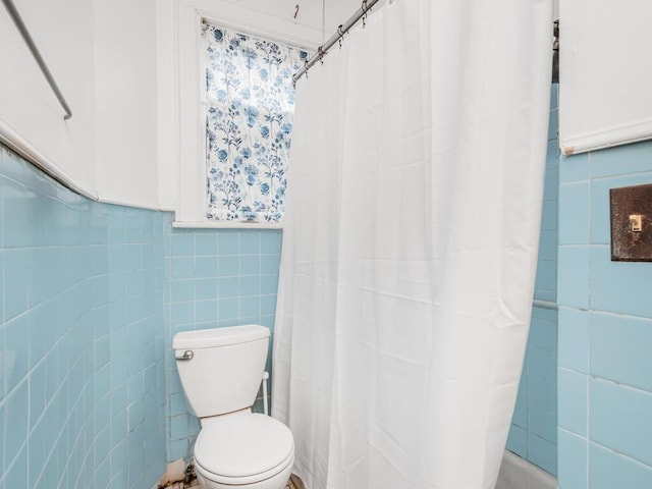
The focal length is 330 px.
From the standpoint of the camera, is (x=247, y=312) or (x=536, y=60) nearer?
(x=536, y=60)

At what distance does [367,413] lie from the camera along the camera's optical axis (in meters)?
1.09

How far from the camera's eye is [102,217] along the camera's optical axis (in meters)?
1.16

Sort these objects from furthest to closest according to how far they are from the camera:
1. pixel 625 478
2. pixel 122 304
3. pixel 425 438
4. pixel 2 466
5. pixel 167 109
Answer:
pixel 167 109 > pixel 122 304 > pixel 425 438 > pixel 625 478 > pixel 2 466

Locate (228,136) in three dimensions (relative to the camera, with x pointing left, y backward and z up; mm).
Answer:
(515, -1738, 575)

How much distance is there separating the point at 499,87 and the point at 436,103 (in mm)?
168

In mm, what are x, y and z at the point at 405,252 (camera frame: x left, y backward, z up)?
(-235, -966, -22)

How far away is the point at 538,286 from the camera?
118cm

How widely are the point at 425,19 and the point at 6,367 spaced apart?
1135 mm

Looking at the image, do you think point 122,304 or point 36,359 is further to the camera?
point 122,304

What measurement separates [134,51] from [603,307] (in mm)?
1783

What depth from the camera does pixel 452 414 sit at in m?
0.75

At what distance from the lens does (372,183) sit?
1.09 m

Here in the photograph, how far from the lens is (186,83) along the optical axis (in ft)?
5.25

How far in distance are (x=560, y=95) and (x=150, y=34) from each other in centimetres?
167

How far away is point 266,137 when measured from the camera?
183 centimetres

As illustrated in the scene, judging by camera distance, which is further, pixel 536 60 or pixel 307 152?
pixel 307 152

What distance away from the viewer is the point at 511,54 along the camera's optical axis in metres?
0.69

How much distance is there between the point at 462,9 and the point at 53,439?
4.30 ft

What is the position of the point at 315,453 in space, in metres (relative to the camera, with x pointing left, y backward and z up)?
(0.05, -1.38, -0.88)

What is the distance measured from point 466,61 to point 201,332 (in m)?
1.47

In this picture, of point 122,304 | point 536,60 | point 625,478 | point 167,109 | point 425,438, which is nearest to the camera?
point 625,478

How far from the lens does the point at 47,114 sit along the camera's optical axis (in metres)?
0.70
